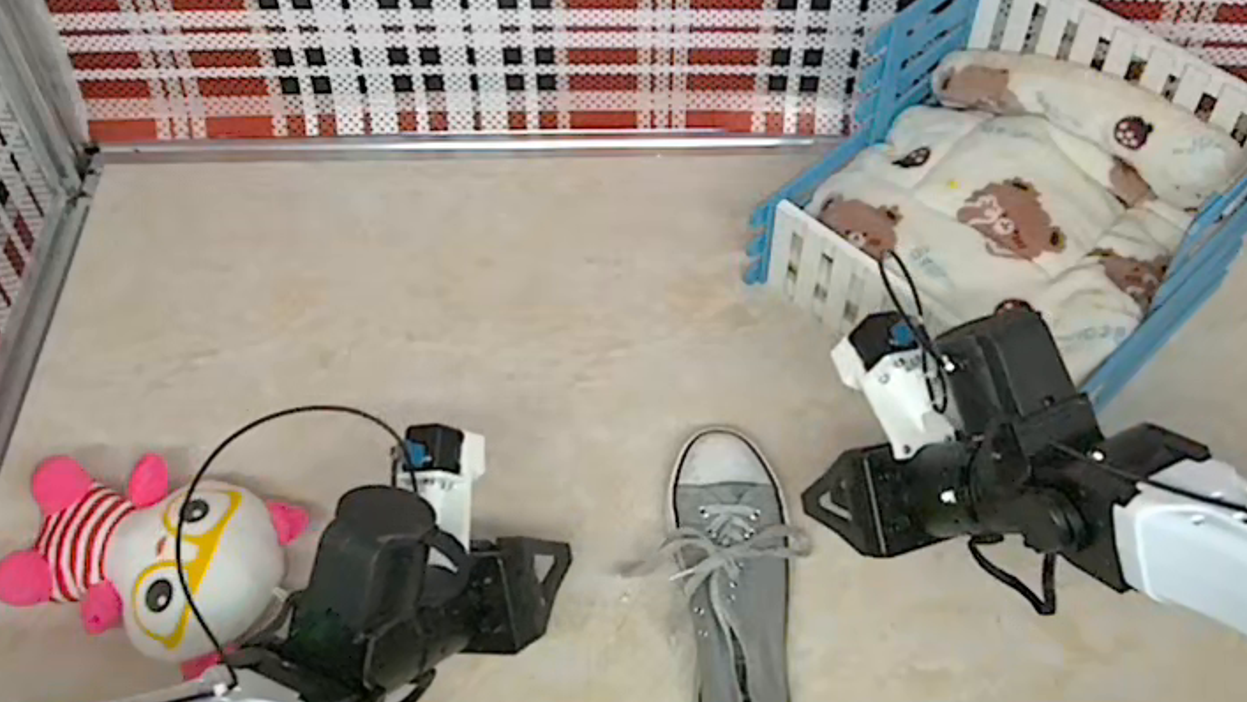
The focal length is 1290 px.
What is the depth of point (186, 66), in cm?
123.5
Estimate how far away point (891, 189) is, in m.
1.085
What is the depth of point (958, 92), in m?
1.138
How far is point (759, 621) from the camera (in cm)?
88.6
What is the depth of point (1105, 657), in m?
0.917
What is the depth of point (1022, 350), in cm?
70.7
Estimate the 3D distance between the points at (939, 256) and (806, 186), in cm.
12.9
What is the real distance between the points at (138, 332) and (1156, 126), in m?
0.852
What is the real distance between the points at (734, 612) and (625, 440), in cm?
19.2
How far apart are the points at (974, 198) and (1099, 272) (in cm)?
11.3
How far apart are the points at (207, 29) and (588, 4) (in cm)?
35.8
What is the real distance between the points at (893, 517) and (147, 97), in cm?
85.2
